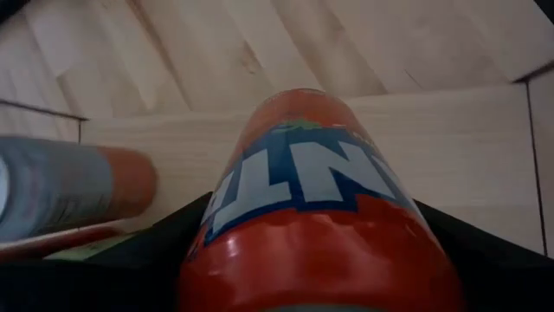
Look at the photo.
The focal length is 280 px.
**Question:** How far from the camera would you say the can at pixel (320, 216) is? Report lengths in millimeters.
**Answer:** approx. 53 millimeters

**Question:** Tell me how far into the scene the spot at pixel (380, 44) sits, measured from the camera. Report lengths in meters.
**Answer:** approx. 0.273 meters

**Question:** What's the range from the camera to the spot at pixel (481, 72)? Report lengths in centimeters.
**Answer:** approx. 25.2 centimeters

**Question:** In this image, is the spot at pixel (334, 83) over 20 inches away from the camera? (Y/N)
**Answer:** N

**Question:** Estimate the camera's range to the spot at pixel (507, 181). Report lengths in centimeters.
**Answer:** approx. 20.5 centimeters

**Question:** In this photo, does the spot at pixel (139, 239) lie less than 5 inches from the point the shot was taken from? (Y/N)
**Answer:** Y

